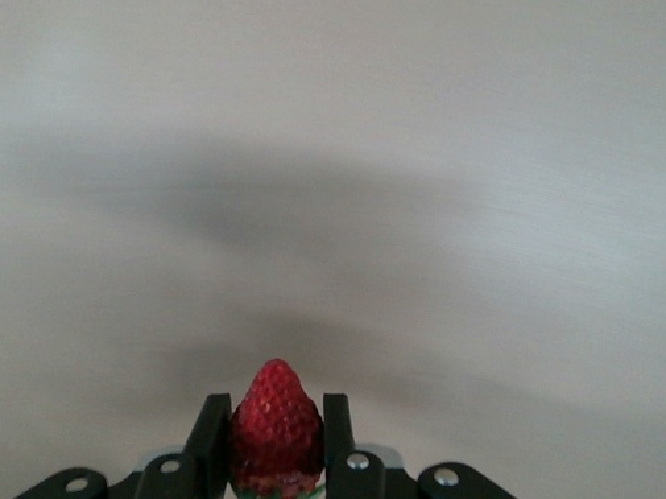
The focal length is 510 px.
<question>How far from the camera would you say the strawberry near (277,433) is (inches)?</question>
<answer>5.6</answer>
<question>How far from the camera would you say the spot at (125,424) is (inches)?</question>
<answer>9.6</answer>
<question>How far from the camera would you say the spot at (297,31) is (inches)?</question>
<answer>8.6</answer>
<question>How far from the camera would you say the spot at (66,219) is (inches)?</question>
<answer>9.5</answer>
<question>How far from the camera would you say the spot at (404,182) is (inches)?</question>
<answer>8.6</answer>
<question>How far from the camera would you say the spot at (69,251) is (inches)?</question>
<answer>9.5</answer>
